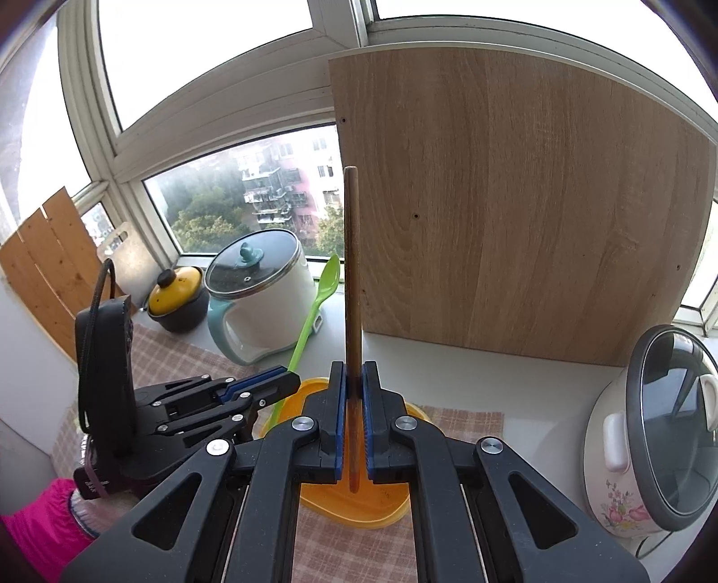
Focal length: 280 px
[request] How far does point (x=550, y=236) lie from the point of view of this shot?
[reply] ~258 millimeters.
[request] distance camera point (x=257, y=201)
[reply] ~530 millimeters.
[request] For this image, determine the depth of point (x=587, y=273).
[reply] ~259 millimeters.
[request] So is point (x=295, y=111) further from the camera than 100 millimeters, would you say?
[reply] Yes.
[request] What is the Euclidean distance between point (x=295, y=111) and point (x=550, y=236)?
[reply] ~360 millimeters.
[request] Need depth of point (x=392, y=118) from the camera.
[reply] ~253 millimeters.
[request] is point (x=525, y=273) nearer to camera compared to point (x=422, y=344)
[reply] Yes.
